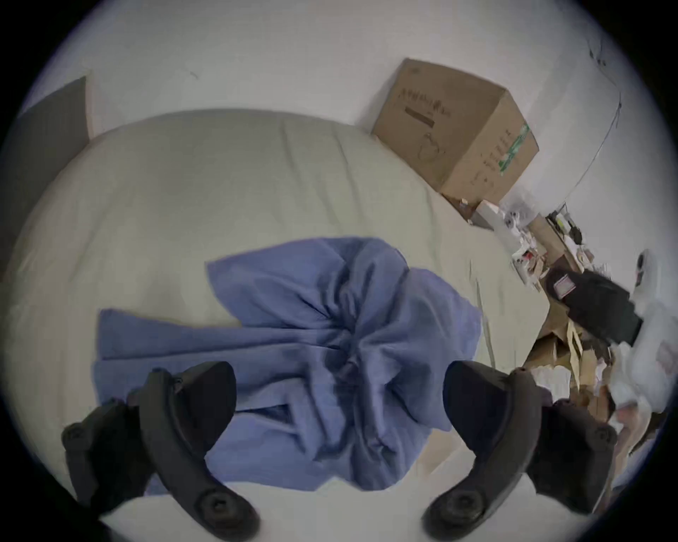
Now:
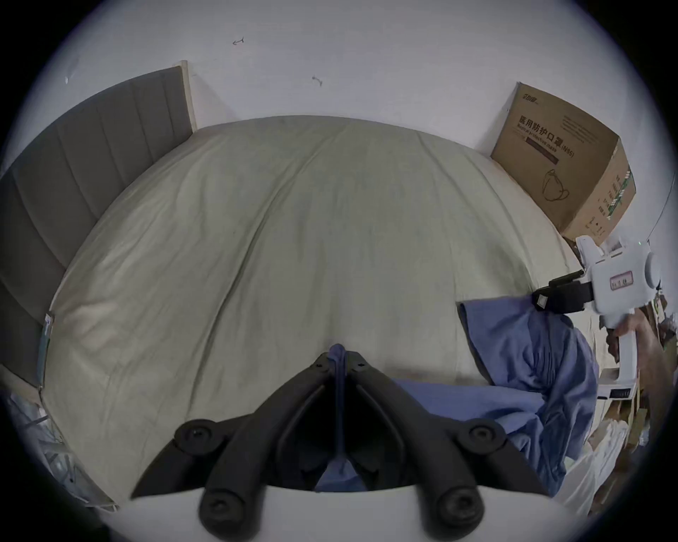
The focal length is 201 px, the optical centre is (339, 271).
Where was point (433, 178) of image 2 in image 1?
[265, 149]
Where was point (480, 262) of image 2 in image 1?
[272, 211]
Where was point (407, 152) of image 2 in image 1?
[255, 131]
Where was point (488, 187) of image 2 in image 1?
[337, 152]
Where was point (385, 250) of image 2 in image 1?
[173, 213]
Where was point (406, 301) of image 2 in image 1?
[173, 249]
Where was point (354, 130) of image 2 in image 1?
[216, 118]
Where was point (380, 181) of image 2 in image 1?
[203, 159]
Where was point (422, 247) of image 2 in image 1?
[208, 206]
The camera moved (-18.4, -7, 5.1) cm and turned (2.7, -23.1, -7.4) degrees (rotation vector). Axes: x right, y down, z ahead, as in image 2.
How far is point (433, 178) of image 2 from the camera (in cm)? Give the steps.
In image 1: (265, 149)
Lens distortion: too large to triangulate
Estimated depth ≈ 40.0 cm
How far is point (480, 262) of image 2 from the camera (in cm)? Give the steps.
In image 1: (272, 211)
Lens distortion: too large to triangulate
Estimated depth ≈ 25.8 cm
